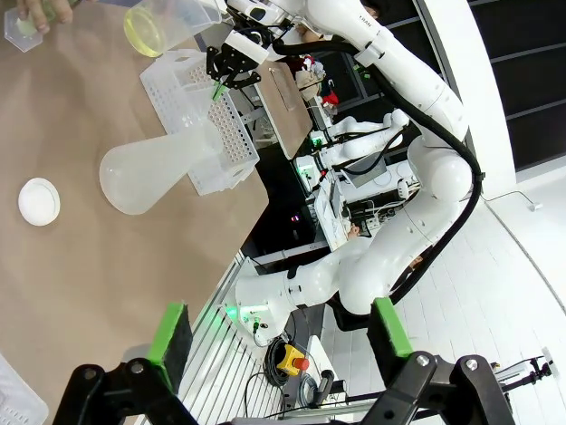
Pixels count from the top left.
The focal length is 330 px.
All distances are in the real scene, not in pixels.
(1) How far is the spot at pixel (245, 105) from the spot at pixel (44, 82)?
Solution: Looks like 349 cm.
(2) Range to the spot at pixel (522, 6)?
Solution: Roughly 279 cm from the viewpoint.
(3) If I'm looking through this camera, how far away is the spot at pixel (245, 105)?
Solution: Approximately 365 cm.
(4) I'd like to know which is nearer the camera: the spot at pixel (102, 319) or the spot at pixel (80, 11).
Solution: That's the spot at pixel (102, 319).
